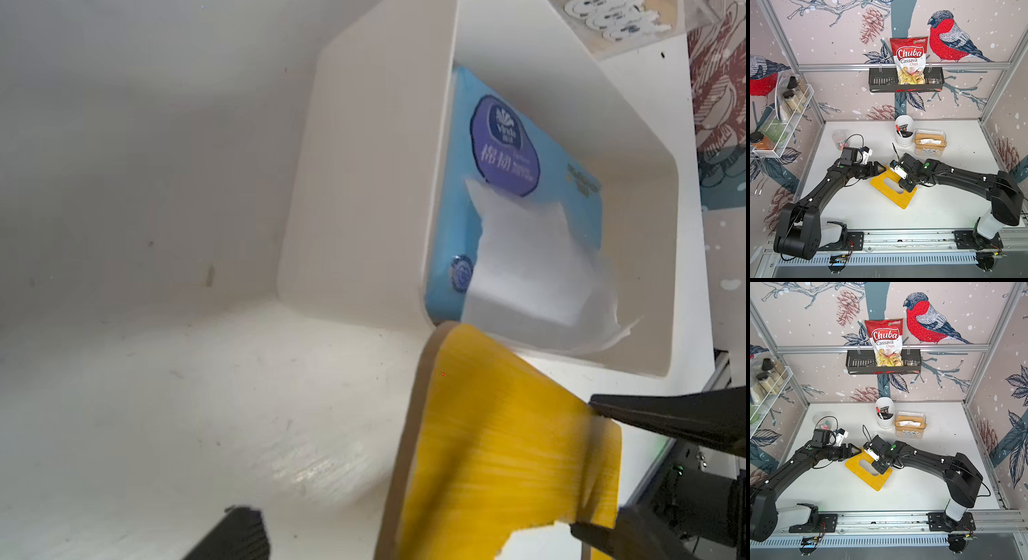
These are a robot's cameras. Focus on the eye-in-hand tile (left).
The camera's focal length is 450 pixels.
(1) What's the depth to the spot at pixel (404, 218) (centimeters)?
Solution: 13.8
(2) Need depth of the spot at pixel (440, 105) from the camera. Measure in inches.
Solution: 5.3
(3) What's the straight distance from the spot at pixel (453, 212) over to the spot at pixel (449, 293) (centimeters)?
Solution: 2.8
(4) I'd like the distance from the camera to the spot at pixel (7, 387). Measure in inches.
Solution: 6.1
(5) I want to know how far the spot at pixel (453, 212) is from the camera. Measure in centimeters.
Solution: 16.5
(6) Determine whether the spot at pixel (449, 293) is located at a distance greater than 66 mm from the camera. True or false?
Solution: true
